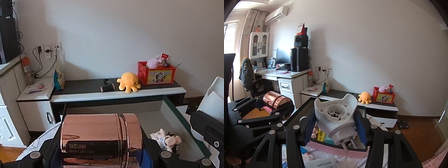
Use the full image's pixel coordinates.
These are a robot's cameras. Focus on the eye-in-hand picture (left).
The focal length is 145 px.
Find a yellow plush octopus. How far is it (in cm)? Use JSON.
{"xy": [128, 80], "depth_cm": 114.9}
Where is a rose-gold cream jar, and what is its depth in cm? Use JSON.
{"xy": [101, 141], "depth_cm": 8.7}
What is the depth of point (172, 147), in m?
0.226
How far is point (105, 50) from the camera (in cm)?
130.3
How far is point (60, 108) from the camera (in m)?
1.139
